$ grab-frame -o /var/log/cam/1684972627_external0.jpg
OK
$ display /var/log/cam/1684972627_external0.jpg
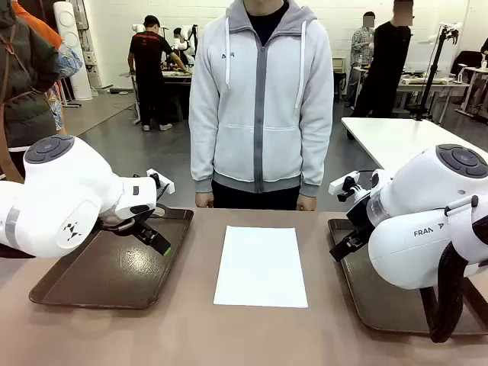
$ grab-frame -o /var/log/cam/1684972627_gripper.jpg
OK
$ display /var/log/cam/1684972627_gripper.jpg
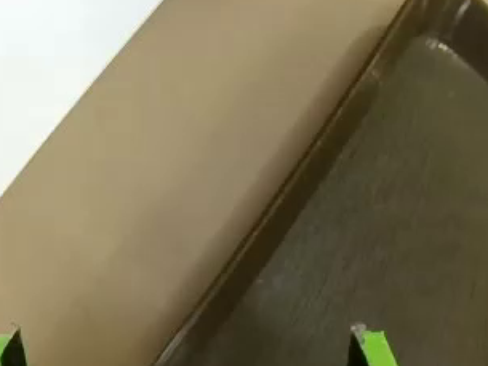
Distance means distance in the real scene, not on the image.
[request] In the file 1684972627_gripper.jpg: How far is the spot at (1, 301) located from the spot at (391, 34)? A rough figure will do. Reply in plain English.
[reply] Taking depth into account, the spot at (1, 301) and the spot at (391, 34) are 8 in apart.
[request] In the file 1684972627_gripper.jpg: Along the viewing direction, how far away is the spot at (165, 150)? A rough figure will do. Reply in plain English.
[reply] The distance between the lens and the spot at (165, 150) is 10 in.
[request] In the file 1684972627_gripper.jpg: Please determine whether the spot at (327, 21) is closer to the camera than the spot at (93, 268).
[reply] no
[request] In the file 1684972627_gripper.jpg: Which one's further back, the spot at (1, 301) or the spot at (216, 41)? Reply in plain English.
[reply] Of the pair the spot at (1, 301) and the spot at (216, 41), the one farther out is the spot at (216, 41).
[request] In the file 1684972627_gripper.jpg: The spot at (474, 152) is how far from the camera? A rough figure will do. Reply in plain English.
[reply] The spot at (474, 152) is at a depth of 12 in.
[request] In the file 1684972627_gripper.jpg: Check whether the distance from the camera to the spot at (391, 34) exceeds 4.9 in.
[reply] yes
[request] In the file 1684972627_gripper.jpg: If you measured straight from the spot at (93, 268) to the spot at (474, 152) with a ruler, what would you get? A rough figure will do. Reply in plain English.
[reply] A string stretched from the spot at (93, 268) to the spot at (474, 152) would measure 8 in.
